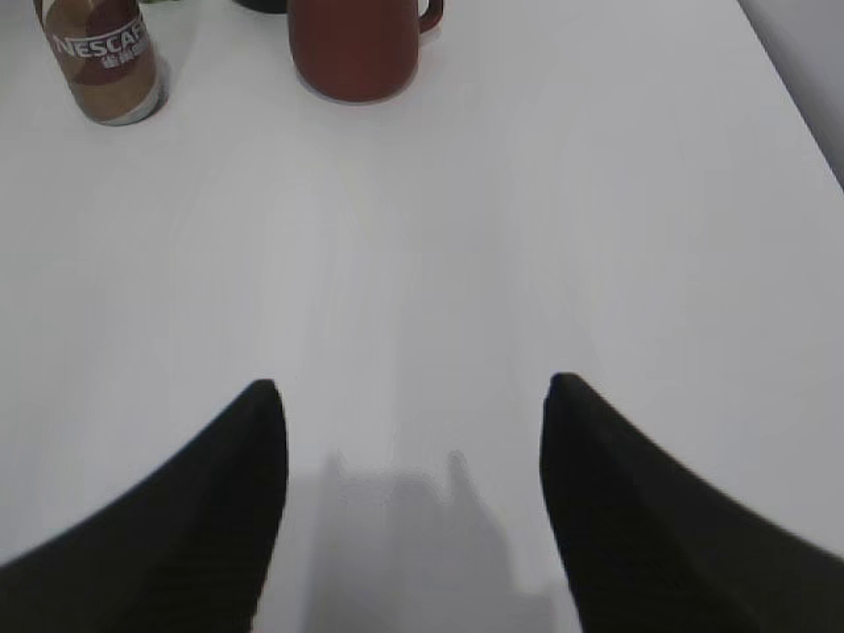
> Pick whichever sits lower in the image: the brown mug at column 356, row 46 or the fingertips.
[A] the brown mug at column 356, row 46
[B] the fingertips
[B] the fingertips
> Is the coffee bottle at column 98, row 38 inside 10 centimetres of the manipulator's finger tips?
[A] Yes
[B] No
[B] No
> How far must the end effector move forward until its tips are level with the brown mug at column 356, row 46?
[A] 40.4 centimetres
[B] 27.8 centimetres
[B] 27.8 centimetres
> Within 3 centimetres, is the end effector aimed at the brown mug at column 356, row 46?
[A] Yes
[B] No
[B] No
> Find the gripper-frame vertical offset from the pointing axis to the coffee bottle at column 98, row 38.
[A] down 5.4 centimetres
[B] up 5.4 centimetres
[B] up 5.4 centimetres
